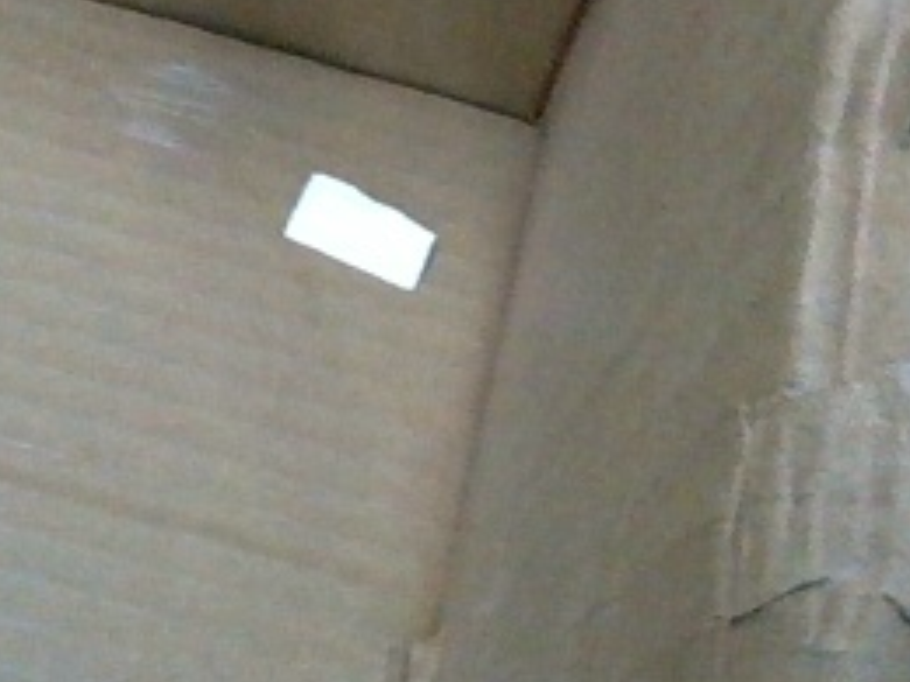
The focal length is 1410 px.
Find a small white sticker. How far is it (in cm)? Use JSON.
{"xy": [344, 225], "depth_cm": 30.1}
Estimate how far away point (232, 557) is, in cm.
26.8
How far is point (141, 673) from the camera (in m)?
0.258
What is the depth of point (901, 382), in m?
0.096
